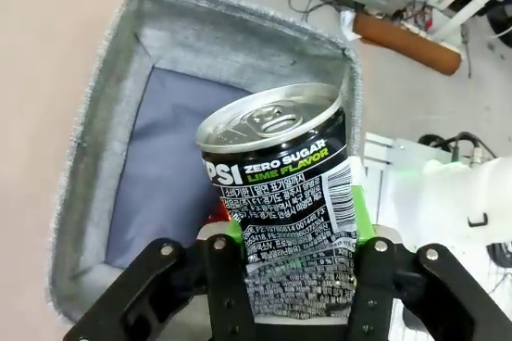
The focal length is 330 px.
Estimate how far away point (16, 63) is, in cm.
31.8
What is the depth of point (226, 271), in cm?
9.6
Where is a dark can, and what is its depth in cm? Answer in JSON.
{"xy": [281, 193], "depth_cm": 10.2}
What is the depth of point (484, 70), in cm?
146.4
